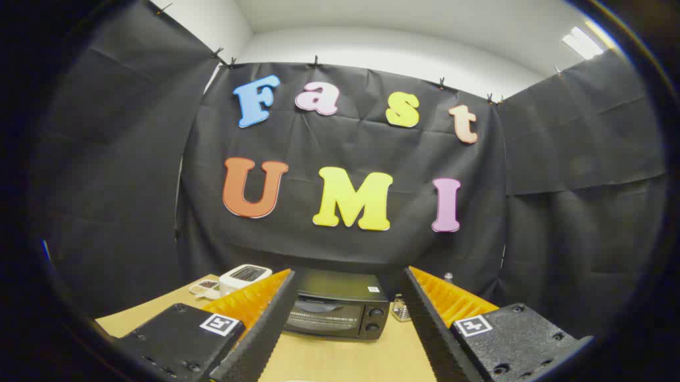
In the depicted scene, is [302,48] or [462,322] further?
[302,48]

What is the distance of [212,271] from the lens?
2.857 feet

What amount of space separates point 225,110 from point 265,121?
272 millimetres

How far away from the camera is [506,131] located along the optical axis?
1004 millimetres

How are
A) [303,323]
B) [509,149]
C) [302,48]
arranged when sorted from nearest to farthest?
[303,323] → [509,149] → [302,48]

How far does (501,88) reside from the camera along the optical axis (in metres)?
1.133

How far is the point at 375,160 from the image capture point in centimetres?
101.5

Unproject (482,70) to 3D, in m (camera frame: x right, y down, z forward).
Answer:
(1.101, -1.110, 1.163)

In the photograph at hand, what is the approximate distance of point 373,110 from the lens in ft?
3.458

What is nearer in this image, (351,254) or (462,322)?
(462,322)

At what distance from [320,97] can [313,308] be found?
1.071m

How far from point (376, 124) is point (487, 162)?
686 millimetres

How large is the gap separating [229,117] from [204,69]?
0.415 meters

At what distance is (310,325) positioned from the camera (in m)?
0.478

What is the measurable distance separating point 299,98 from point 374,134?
1.484ft

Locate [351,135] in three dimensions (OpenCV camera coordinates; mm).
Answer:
(54, -313, 1026)

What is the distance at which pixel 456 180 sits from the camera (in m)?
0.993

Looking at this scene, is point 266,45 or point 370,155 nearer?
point 370,155

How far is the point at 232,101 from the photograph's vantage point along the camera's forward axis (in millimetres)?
1020

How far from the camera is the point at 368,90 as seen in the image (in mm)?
1069

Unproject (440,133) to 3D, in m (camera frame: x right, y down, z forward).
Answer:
(0.542, -0.360, 1.047)

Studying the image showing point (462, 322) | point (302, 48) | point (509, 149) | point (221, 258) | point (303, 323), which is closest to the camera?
point (462, 322)

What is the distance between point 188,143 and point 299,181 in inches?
26.38
